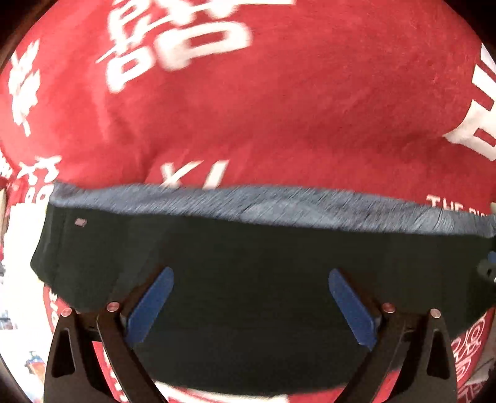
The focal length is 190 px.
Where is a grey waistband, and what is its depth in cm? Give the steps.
Pixel: (343, 210)
Edges: (271, 224), (274, 186)
Size in pixels = √((274 − 271)² + (224 − 186)²) = 38 px
True size ≈ 3.4 cm
Distance from the camera = focal length × true size / size in pixels = 190 × 3.4 / 38 = 17.0 cm
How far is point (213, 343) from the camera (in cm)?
13.7
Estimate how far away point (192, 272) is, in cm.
16.4
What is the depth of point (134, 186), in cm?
19.0
